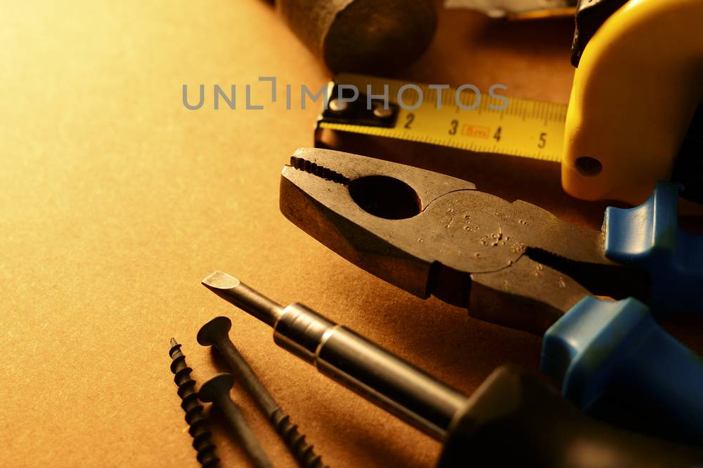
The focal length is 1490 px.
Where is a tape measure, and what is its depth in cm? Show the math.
Location: (445, 116)
Opposite edges: (325, 102), (563, 132)
Size in pixels = √((563 - 325)² + (132 - 102)²) = 240 px
Physical size ≈ 5.7 cm
Depth = focal length × physical size / size in pixels = 1490 × 5.7 / 240 = 35.4 cm
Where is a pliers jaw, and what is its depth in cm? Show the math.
Location: (431, 235)
Opposite edges: (283, 173), (585, 296)
Size in pixels = √((585 - 283)² + (296 - 173)²) = 326 px
Physical size ≈ 6.7 cm
Depth = focal length × physical size / size in pixels = 1490 × 6.7 / 326 = 30.6 cm
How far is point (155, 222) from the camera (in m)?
0.34
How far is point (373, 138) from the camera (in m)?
0.36
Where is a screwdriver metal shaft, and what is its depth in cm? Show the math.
Location: (349, 357)
Opposite edges: (206, 277), (453, 416)
Size in pixels = √((453 - 206)² + (416 - 277)²) = 283 px
Physical size ≈ 5.4 cm
Depth = focal length × physical size / size in pixels = 1490 × 5.4 / 283 = 28.4 cm
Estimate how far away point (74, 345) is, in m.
0.32
